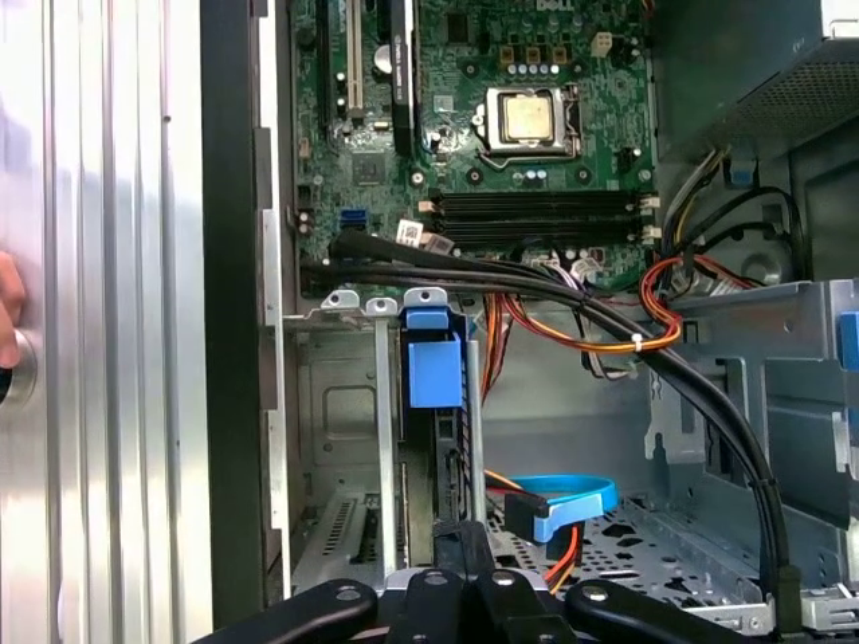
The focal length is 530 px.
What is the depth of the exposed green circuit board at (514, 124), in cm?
36.6
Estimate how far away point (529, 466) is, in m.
0.370
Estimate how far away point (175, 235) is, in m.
0.366
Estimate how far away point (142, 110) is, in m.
0.368
